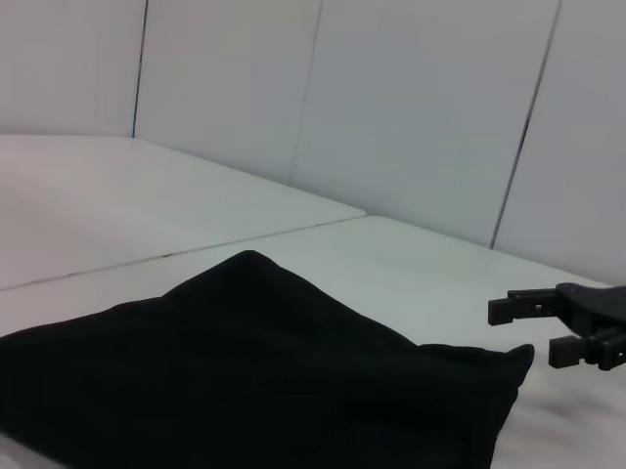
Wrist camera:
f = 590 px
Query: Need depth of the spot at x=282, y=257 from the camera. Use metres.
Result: around 0.64 m
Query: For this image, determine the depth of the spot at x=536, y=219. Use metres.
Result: around 0.83 m
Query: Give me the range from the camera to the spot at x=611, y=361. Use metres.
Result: around 0.38 m
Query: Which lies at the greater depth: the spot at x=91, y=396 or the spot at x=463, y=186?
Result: the spot at x=463, y=186
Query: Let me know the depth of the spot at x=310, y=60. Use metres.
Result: around 0.96 m
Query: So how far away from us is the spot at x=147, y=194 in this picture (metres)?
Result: around 0.78 m
